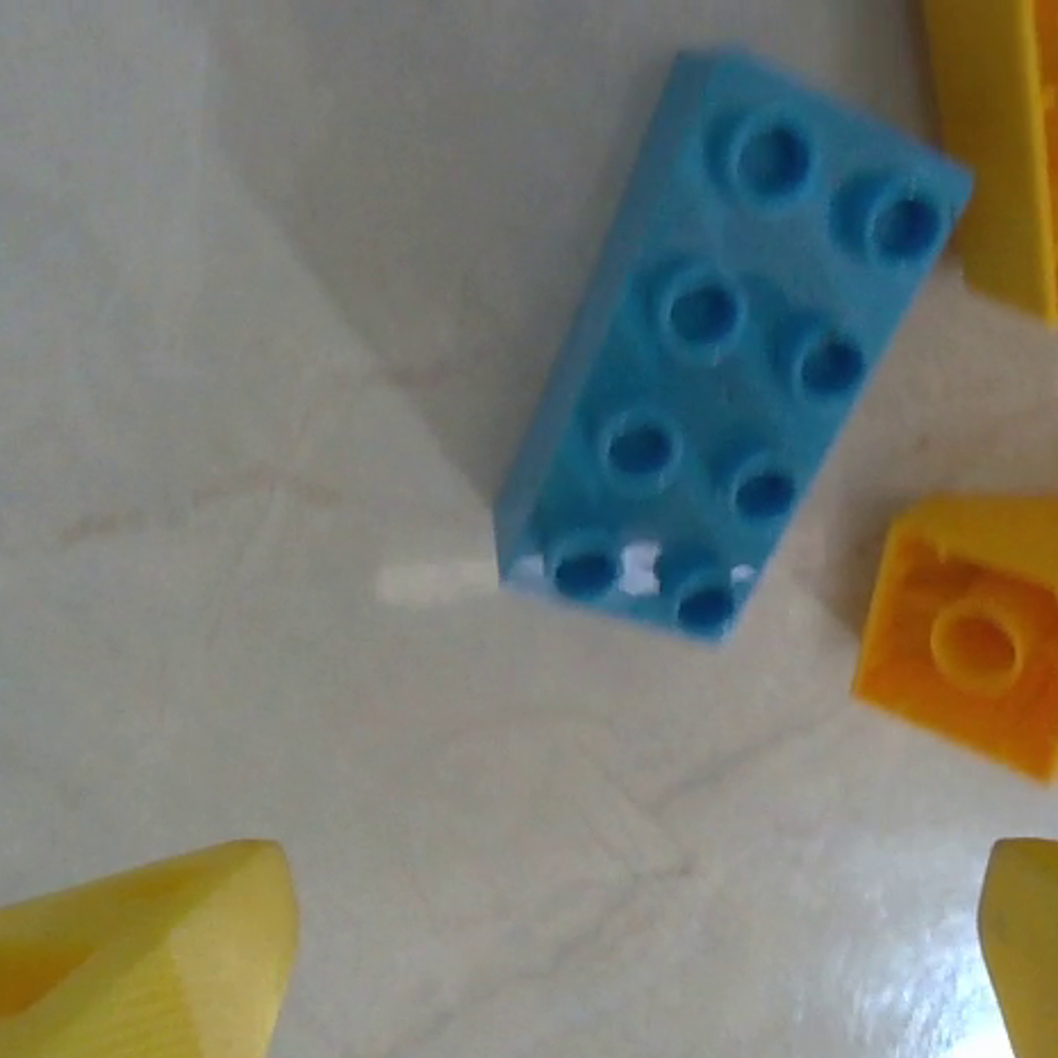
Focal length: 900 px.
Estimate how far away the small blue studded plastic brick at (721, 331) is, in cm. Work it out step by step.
Actual size ≈ 6.0 cm
Opposite edges: (584, 606), (835, 103)
Apparent size = √((835 - 584)² + (606 - 103)²) = 562 px
Depth = focal length · actual size / apparent size = 900 · 6.0 / 562 = 9.6 cm
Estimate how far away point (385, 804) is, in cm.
14.5
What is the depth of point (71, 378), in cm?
10.6
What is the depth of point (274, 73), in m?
0.095
